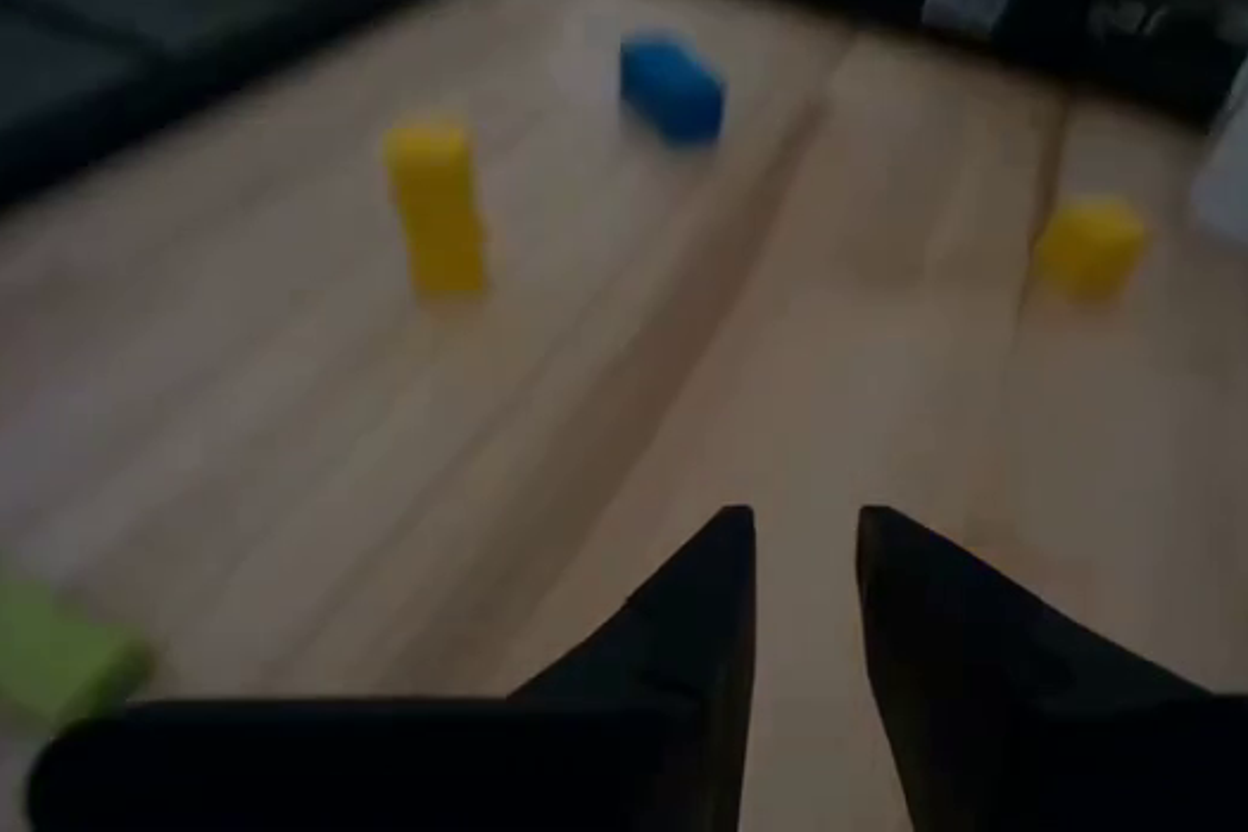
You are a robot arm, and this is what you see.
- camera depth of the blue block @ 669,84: 383 millimeters
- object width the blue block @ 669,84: 38 millimeters
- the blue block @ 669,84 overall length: 70 millimeters
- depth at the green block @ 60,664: 186 millimeters
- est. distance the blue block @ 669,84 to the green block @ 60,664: 327 millimeters
